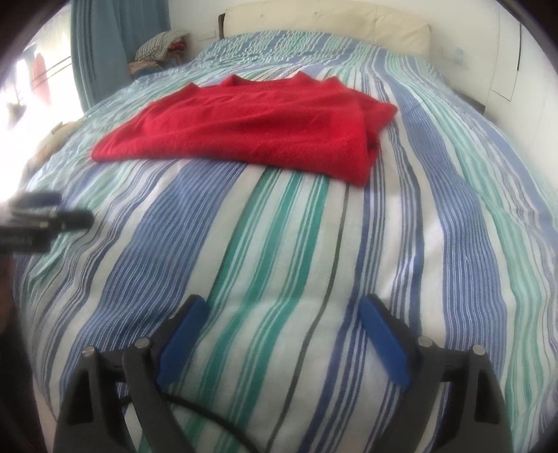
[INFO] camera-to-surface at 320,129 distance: 16.4cm
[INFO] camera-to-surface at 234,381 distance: 7.8cm
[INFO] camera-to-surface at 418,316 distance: 8.6cm
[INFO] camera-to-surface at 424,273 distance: 9.9cm
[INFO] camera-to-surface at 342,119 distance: 17.3cm
